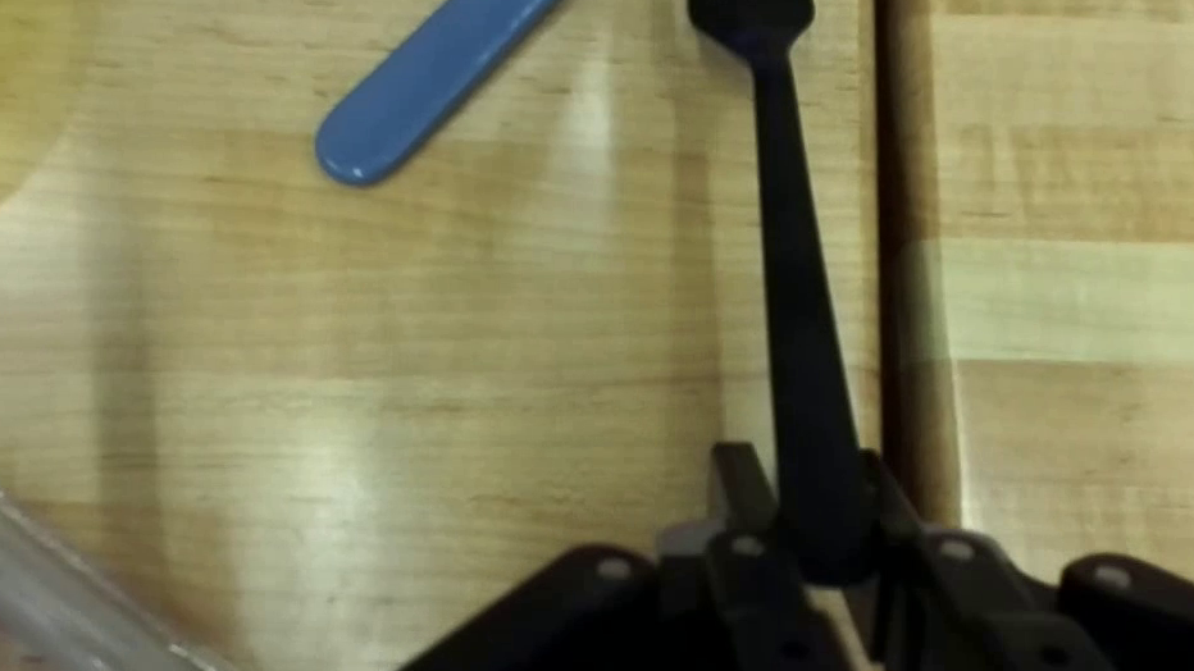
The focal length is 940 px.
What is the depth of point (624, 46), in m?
0.204
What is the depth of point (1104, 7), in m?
0.211
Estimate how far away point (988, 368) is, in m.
0.196
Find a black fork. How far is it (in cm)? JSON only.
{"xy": [756, 21], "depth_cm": 19.5}
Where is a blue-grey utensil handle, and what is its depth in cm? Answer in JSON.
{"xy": [409, 94], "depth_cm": 19.5}
